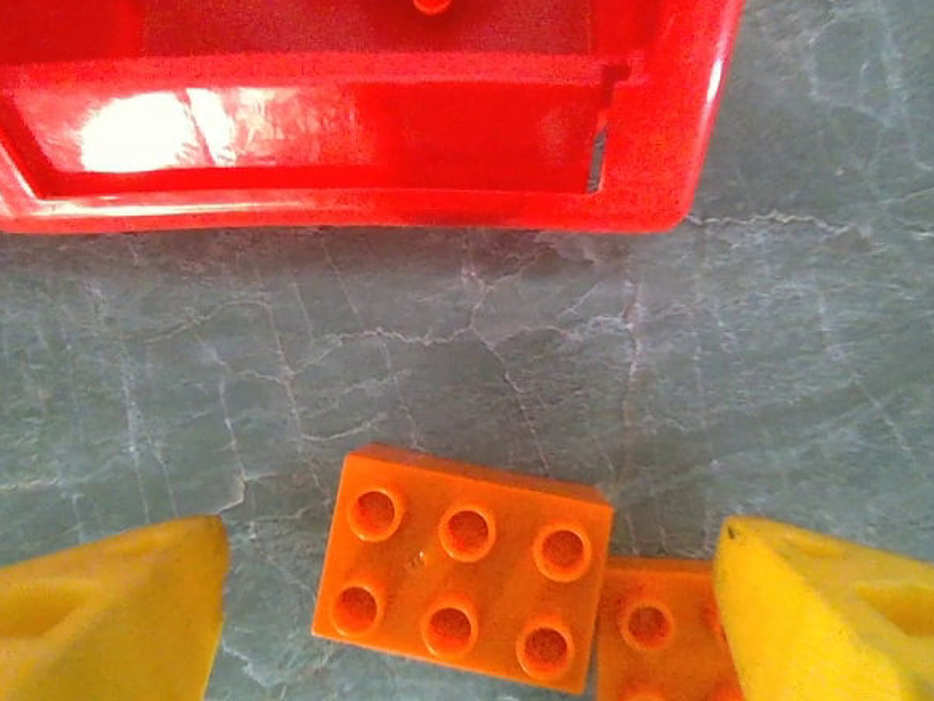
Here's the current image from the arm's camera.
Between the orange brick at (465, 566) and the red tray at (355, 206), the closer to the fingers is the orange brick.
